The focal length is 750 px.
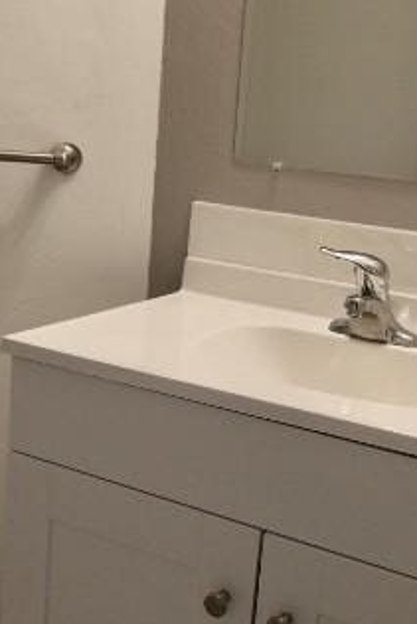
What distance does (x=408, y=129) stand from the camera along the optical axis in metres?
1.13

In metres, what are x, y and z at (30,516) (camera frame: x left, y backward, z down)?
(0.22, -0.99, 0.26)

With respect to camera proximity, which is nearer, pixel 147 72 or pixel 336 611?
pixel 336 611

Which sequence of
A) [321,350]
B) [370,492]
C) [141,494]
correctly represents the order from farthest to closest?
1. [321,350]
2. [141,494]
3. [370,492]

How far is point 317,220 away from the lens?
119cm

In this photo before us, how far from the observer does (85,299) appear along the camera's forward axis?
1.33 meters

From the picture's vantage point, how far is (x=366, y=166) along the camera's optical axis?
3.81 ft

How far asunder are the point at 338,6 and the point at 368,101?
0.52 ft

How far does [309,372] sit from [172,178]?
432 millimetres

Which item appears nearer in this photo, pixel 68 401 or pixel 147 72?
pixel 68 401

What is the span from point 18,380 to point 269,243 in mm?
471

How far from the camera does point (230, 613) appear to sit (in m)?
0.85

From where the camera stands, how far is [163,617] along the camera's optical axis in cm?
91

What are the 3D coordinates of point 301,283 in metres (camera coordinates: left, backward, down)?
(-0.15, -1.21, -0.05)

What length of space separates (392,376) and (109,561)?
450 mm

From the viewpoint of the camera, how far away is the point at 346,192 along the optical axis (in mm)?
1181

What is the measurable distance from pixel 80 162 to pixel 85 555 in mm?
630

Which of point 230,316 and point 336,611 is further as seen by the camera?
point 230,316

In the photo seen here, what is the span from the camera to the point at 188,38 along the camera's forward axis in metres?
1.26

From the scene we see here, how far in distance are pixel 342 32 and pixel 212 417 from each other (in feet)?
2.22

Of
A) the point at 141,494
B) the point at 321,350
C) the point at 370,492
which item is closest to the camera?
the point at 370,492

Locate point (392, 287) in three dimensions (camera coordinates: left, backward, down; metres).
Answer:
(-0.29, -1.14, -0.04)

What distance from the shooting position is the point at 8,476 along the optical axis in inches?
39.1
